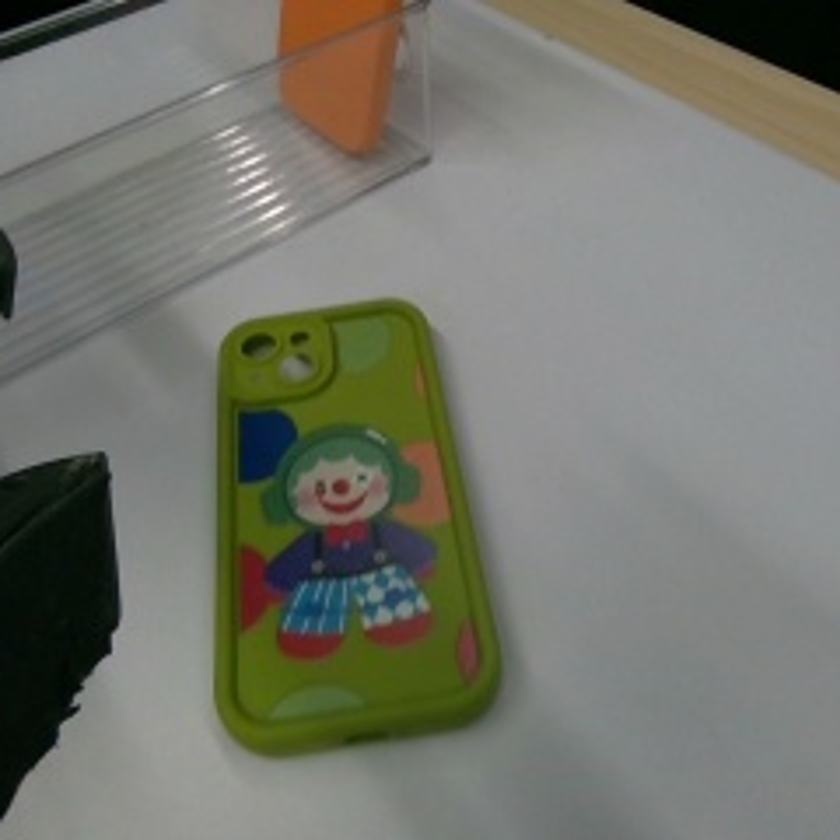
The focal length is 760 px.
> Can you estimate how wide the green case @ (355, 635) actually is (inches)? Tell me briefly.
roughly 2.9 inches
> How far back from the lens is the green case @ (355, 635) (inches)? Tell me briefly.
About 8.1 inches from the camera.
